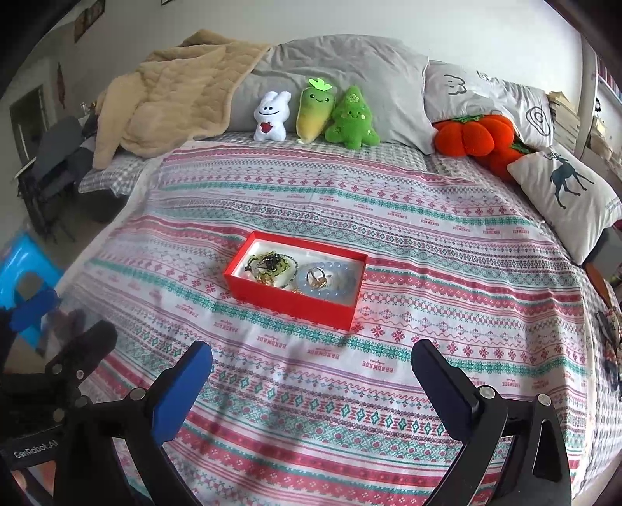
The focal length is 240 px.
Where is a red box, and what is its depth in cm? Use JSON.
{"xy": [314, 310], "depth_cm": 29.5}
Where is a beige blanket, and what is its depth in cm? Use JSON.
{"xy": [175, 99], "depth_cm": 67.2}
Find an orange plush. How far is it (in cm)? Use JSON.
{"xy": [474, 136], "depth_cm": 55.0}
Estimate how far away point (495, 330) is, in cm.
28.6
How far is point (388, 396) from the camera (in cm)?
24.8
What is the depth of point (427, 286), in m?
0.34
